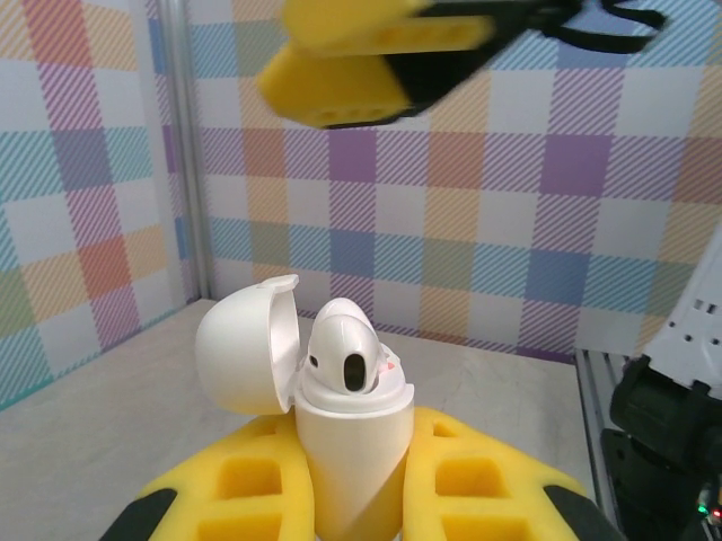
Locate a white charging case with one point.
x=352, y=445
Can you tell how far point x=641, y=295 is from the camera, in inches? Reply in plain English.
26 in from the camera.
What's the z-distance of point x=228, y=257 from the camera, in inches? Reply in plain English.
Estimated at 37 in.
